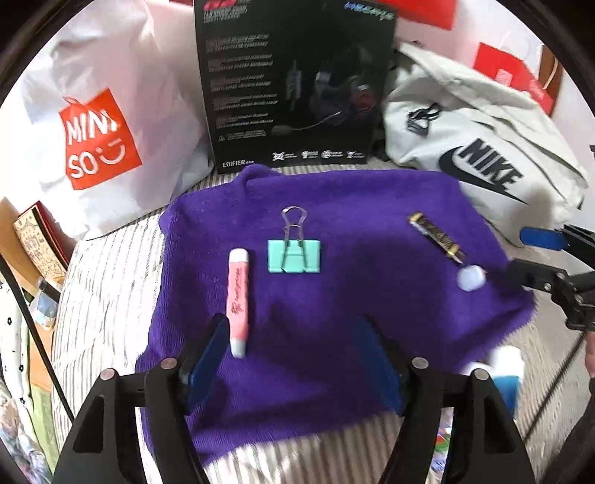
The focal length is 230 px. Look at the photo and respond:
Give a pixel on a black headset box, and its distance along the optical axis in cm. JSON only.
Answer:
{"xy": [293, 82], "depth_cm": 19.0}

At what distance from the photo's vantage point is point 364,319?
104mm

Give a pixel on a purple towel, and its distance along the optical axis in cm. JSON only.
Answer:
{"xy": [334, 298], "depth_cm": 18.1}

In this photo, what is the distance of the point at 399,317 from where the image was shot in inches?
6.77

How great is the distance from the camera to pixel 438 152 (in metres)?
0.231

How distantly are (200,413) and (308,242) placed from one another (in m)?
0.154

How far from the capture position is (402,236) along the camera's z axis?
219mm

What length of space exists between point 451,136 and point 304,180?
8.14 inches

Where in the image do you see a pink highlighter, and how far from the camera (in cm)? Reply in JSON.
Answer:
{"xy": [238, 298], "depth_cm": 16.7}

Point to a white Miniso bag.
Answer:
(97, 123)

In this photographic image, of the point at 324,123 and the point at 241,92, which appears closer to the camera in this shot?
the point at 241,92

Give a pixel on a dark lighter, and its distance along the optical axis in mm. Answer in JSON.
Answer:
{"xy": [437, 238], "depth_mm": 209}

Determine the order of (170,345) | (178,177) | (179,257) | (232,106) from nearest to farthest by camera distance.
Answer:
(170,345) < (179,257) < (232,106) < (178,177)

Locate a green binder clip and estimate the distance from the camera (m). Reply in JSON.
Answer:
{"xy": [293, 255], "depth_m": 0.187}

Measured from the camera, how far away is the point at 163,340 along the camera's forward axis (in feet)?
0.412

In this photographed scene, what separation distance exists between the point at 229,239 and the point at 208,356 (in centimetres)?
14.2

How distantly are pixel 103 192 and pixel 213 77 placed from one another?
0.159m

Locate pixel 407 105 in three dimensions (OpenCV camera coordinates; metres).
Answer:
(0.152, -0.205, 0.228)

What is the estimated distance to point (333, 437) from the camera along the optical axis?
124mm

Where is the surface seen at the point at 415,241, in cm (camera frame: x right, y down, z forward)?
(12.8, -1.7, 21.6)

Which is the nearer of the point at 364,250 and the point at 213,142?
the point at 364,250

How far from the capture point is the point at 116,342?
0.154 meters

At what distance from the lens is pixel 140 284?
0.188 meters
